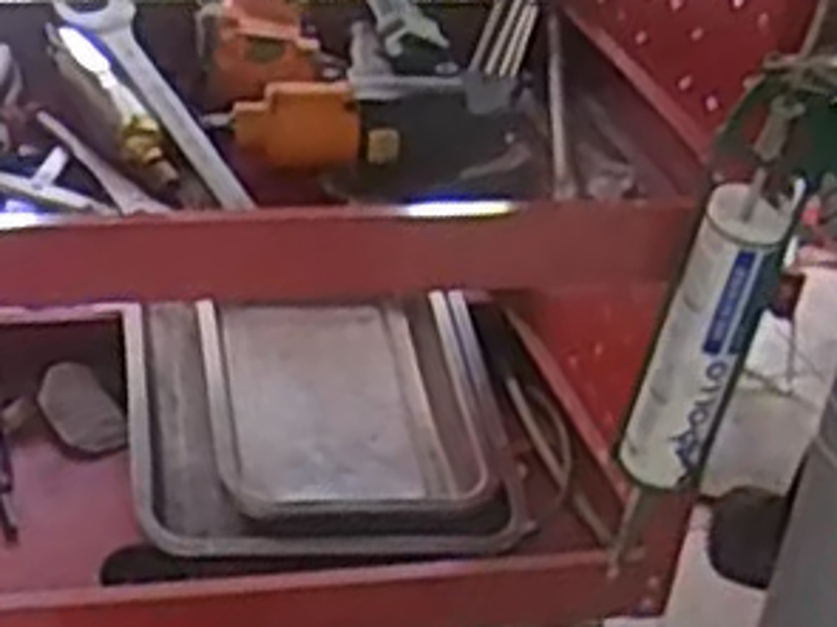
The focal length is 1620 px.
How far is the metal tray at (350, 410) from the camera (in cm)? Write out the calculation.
Edges: (127, 435), (502, 422)
True size ≈ 29.7 cm
Size in the image = √((502 - 127)² + (435 - 422)²) = 375 px
Distance from the camera = focal length · true size / size in the image = 1620 · 29.7 / 375 = 128.3 cm
